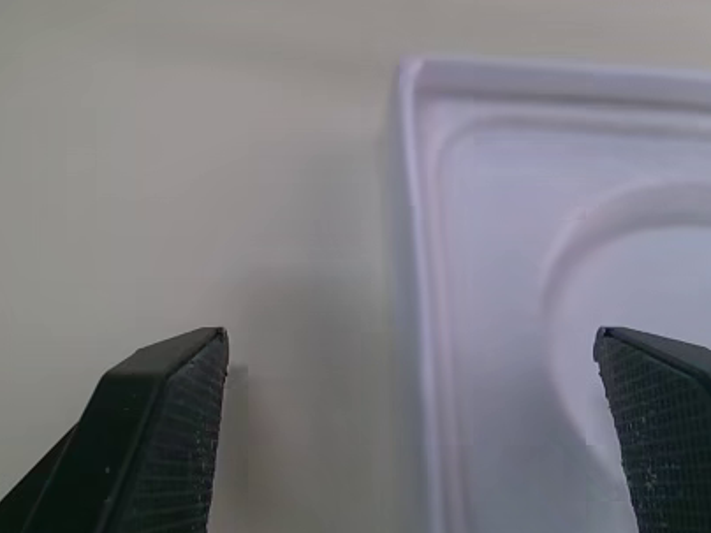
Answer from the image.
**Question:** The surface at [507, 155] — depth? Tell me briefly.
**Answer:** The camera is 131 millimetres from the surface at [507, 155].

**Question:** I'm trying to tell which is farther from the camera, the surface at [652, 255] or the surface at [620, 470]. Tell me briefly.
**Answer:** Looks like the surface at [652, 255].

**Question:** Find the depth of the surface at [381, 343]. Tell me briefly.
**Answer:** That's 116 millimetres.

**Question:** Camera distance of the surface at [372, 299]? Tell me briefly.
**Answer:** 121 millimetres or so.

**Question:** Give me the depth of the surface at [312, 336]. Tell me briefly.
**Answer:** Estimated at 116 millimetres.

